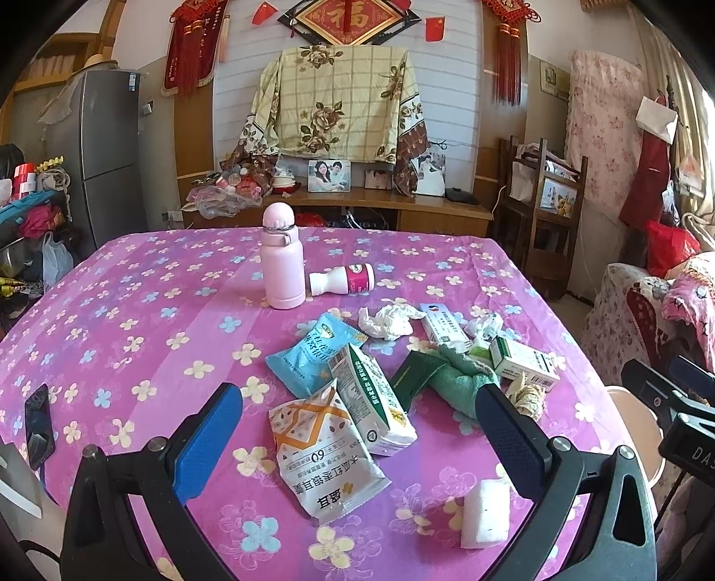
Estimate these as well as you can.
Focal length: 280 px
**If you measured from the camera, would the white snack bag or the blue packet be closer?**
white snack bag

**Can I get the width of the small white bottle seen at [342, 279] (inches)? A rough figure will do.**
2

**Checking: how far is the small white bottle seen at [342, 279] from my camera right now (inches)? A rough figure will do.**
18

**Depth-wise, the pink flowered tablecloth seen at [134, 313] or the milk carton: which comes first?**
milk carton

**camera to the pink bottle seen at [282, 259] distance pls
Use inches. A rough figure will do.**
16

